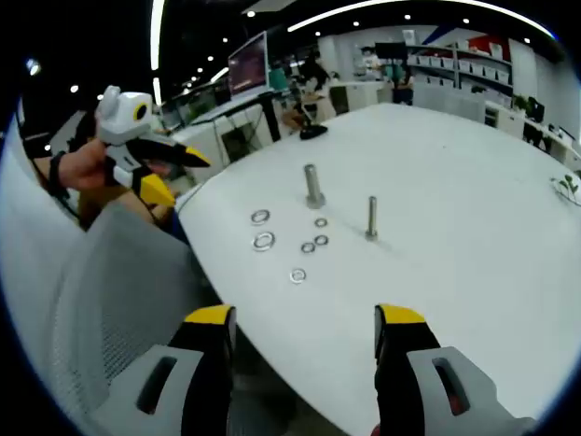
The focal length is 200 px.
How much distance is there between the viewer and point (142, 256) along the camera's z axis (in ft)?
0.711

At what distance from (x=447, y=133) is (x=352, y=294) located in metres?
0.633

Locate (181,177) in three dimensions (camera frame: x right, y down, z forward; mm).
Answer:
(-2040, -753, 3258)

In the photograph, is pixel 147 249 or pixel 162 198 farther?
pixel 147 249

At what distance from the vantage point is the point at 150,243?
0.248m

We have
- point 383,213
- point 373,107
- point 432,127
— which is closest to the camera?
point 383,213

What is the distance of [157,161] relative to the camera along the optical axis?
0.840 ft

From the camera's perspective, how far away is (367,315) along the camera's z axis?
0.542 feet

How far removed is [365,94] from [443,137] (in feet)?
8.565

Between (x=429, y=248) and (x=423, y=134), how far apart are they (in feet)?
1.527

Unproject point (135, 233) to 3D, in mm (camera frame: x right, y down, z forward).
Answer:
(-229, 22, 227)

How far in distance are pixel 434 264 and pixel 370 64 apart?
3.879 metres

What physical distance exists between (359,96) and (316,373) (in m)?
3.236

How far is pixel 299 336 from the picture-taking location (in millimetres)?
167

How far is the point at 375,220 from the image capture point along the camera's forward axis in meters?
0.221

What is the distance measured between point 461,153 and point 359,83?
9.512ft

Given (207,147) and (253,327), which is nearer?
(253,327)

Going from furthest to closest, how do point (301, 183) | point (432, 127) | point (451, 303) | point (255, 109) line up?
1. point (255, 109)
2. point (432, 127)
3. point (301, 183)
4. point (451, 303)

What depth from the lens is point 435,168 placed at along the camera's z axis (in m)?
0.323

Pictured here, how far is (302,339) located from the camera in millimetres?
164

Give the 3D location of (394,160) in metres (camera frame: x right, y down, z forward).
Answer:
(0.225, -0.128, 0.379)

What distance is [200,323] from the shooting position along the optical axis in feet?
0.259
